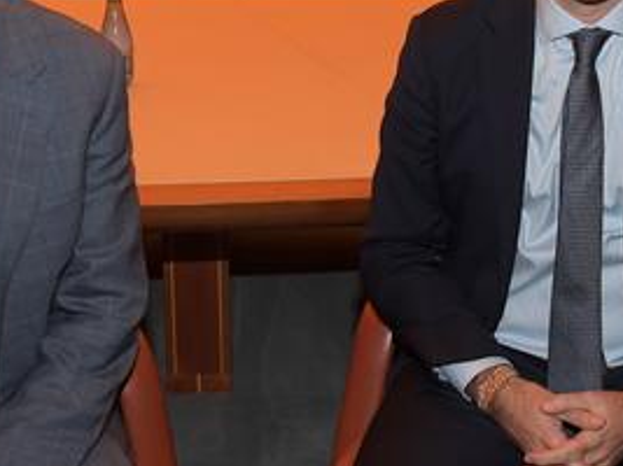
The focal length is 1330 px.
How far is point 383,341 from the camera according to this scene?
1814mm

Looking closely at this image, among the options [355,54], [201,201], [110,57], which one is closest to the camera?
[110,57]

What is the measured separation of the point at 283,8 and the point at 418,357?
1.92 metres

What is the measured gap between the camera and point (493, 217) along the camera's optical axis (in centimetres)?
175

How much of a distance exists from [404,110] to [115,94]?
0.41m

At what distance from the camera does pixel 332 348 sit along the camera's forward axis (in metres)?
3.27

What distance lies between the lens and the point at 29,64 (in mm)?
1535

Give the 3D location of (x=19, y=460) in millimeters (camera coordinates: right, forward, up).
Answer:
(-327, 1491, -255)

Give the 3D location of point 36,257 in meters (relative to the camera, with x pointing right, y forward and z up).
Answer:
(-0.32, 1.53, -0.03)

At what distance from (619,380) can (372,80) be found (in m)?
1.14

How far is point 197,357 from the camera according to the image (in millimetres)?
3011

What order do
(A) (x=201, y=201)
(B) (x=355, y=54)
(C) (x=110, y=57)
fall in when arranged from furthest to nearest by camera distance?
(B) (x=355, y=54) → (A) (x=201, y=201) → (C) (x=110, y=57)

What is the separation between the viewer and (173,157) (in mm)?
2228

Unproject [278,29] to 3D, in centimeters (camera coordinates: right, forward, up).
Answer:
(-8, 324, 50)

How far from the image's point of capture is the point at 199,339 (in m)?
2.99

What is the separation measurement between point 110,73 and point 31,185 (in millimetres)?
171

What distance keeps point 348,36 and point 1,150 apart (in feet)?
5.74

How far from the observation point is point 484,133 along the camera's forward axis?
5.71 ft

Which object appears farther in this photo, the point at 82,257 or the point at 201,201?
the point at 201,201

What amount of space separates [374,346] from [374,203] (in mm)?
192

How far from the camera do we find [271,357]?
321 centimetres

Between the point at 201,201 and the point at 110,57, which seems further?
the point at 201,201

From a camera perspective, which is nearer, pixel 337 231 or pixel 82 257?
pixel 82 257
